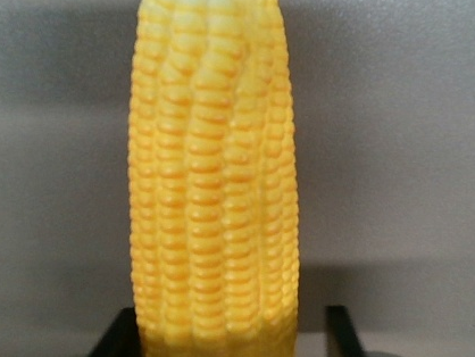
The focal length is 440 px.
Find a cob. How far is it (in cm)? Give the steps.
Position in the image: (211, 174)
Edges: (128, 162), (293, 159)
Size in pixels = √((293 - 128)² + (162 - 159)²) = 165 px
Actual size ≈ 4.4 cm
Distance from the camera = focal length · actual size / size in pixels = 440 · 4.4 / 165 = 11.7 cm
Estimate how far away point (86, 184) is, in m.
0.143
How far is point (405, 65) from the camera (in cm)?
12.8
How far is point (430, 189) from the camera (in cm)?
14.0
